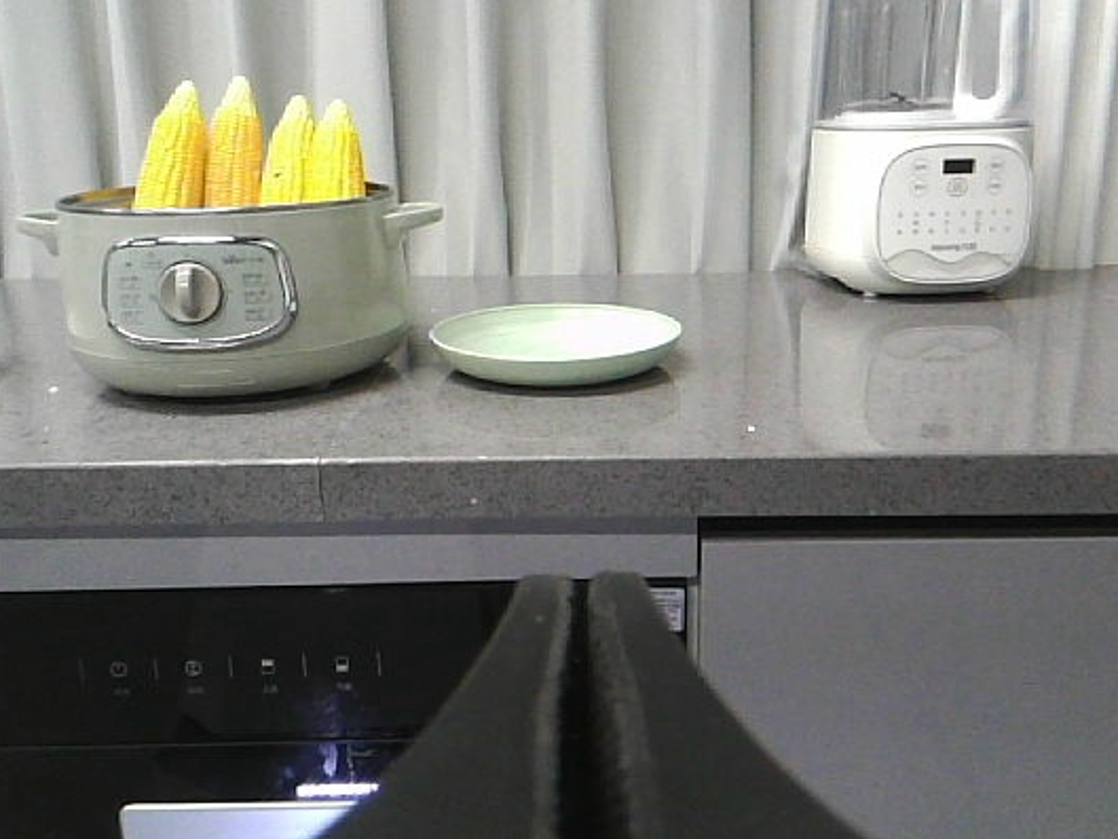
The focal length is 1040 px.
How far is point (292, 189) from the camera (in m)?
0.826
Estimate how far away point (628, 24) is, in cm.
116.1
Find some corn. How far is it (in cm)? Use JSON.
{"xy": [176, 146], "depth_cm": 81.5}
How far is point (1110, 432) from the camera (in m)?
0.652
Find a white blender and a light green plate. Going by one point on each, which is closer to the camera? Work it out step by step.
White blender: at (918, 206), depth ≈ 99.8 cm
Light green plate: at (533, 332), depth ≈ 87.4 cm
Compare the depths: 87.4 < 99.8
Answer: light green plate
